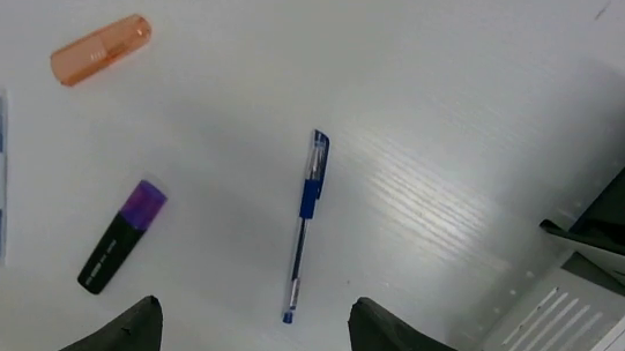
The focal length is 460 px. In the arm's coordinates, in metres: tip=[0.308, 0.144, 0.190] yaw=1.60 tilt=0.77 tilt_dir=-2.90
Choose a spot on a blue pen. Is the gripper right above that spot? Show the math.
Blue pen: pixel (304, 223)
Where the gripper would land: (310, 239)
Offset right in the picture: about -0.005 m
Offset up in the picture: about 0.012 m
Picture right, in the arm's axes = (cos(yaw), sin(yaw)) = (cos(1.60), sin(1.60)) = (-0.029, 1.000)
Picture up, in the arm's axes = (-sin(yaw), cos(yaw)) = (-1.000, -0.029)
Move = offset right * picture right + offset up * picture up = -0.005 * (-0.029, 1.000) + 0.012 * (-1.000, -0.029) = (-0.012, -0.005) m
Target = tip + move = (0.308, 0.144) + (-0.012, -0.005) = (0.296, 0.139) m
Distance to move = sqrt((-0.012)^2 + (-0.005)^2) = 0.013 m
Lined up (within 0.02 m)? 0.013 < 0.02, so yes
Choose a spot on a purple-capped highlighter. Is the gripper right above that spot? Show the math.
Purple-capped highlighter: pixel (123, 253)
Where the gripper would land: (310, 239)
Offset right in the picture: about -0.150 m
Offset up in the picture: about -0.013 m
Picture right, in the arm's axes = (cos(yaw), sin(yaw)) = (cos(1.60), sin(1.60)) = (-0.029, 1.000)
Picture up, in the arm's axes = (-sin(yaw), cos(yaw)) = (-1.000, -0.029)
Move = offset right * picture right + offset up * picture up = -0.150 * (-0.029, 1.000) + (-0.013) * (-1.000, -0.029) = (0.017, -0.150) m
Target = tip + move = (0.308, 0.144) + (0.017, -0.150) = (0.325, -0.006) m
Distance to move = sqrt(0.017^2 + (-0.150)^2) = 0.151 m
Lined up (within 0.02 m)? 0.151 >= 0.02, so no
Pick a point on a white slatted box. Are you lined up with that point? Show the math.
White slatted box: pixel (567, 325)
Where the gripper would land: (310, 239)
Offset right in the picture: about 0.145 m
Offset up in the picture: about -0.034 m
Picture right, in the arm's axes = (cos(yaw), sin(yaw)) = (cos(1.60), sin(1.60)) = (-0.029, 1.000)
Picture up, in the arm's axes = (-sin(yaw), cos(yaw)) = (-1.000, -0.029)
Move = offset right * picture right + offset up * picture up = 0.145 * (-0.029, 1.000) + (-0.034) * (-1.000, -0.029) = (0.030, 0.146) m
Target = tip + move = (0.308, 0.144) + (0.030, 0.146) = (0.338, 0.290) m
Distance to move = sqrt(0.030^2 + 0.146^2) = 0.149 m
Lined up (within 0.02 m)? 0.149 >= 0.02, so no
